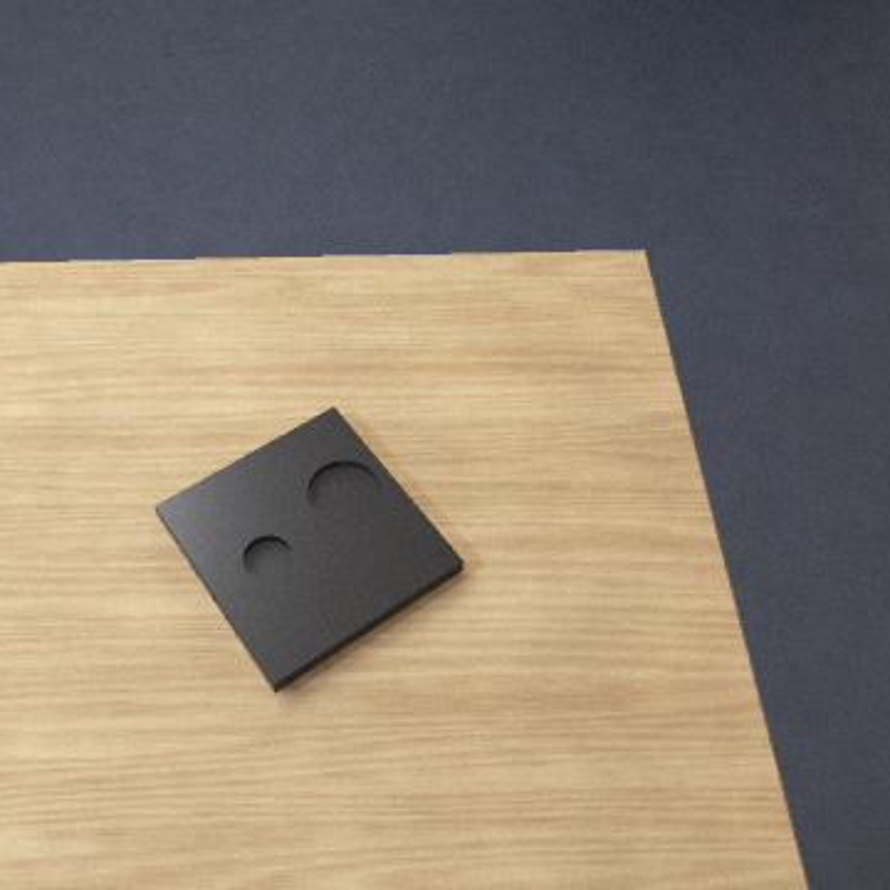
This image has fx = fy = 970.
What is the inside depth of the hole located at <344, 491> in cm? 0.6 centimetres.
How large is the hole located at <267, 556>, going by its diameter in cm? 2.6 centimetres.
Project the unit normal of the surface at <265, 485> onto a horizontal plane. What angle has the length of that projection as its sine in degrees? 0 degrees.
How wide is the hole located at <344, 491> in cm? 4.1 centimetres.
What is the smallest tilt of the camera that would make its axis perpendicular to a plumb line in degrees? 56 degrees.
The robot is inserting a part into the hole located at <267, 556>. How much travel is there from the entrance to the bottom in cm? 0.7 centimetres.
